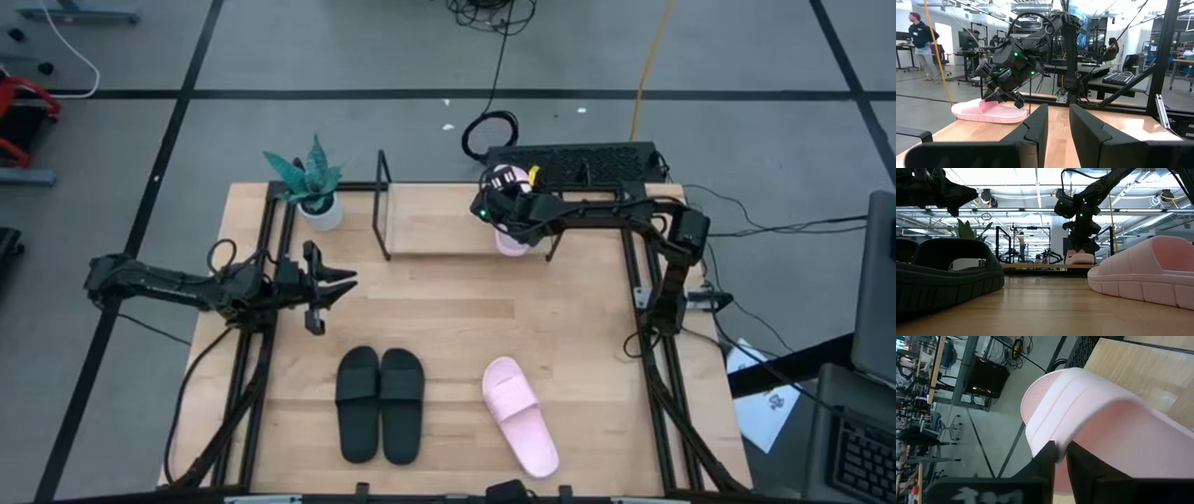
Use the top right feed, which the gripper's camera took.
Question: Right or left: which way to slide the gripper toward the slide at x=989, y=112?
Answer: Left.

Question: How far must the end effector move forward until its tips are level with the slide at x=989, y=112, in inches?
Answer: 13.1 in.

